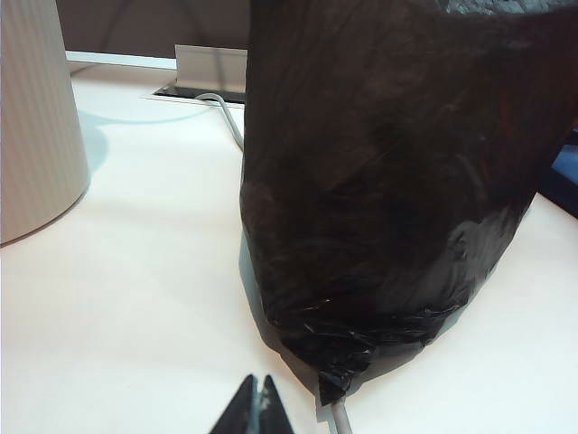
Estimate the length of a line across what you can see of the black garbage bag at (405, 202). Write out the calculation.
Real size ~ 20.2 cm
Edge pixels: (241, 202), (529, 202)
Size in pixels = 529 - 241 = 288 px
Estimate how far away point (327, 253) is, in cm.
22.4
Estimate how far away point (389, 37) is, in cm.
20.0
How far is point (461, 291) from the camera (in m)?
0.251
